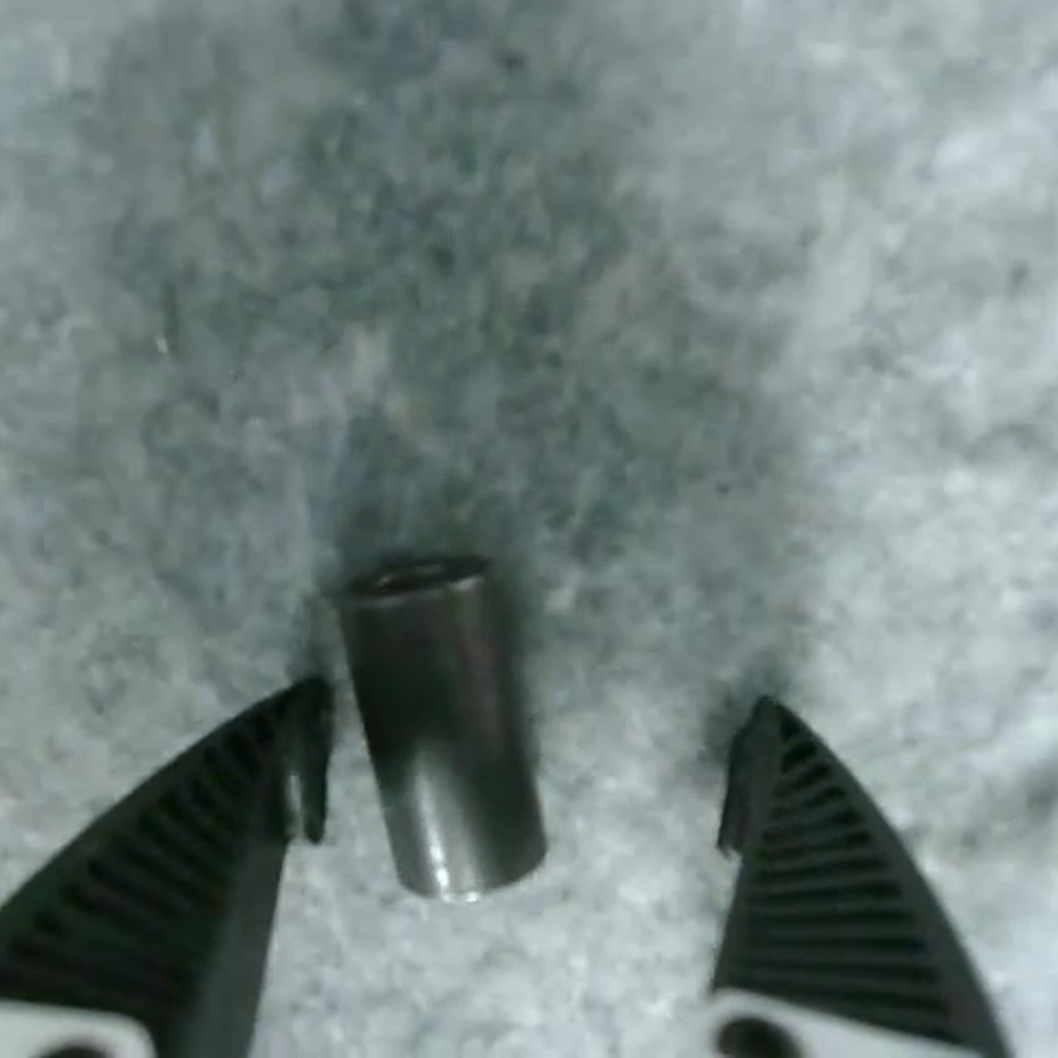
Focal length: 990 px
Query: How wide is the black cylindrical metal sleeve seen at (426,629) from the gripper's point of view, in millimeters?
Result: Somewhere near 17 millimeters.
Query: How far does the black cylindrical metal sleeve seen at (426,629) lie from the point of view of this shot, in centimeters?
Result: About 10.5 centimeters.
